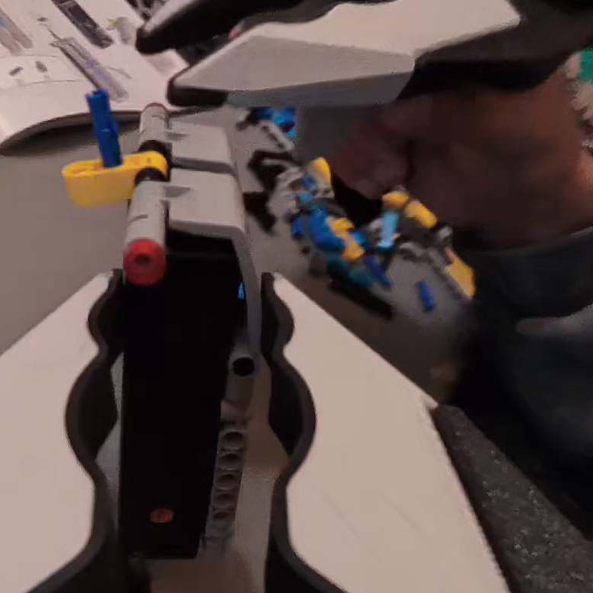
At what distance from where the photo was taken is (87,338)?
0.103 meters

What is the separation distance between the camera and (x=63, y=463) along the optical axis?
77 millimetres

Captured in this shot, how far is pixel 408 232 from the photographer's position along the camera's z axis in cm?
44.8

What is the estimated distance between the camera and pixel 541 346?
0.319 meters

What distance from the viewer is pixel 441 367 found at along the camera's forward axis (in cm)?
38.1

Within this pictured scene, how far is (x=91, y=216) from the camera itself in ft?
0.901

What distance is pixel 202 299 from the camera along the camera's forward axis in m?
0.126

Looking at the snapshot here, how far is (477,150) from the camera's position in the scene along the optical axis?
249 millimetres
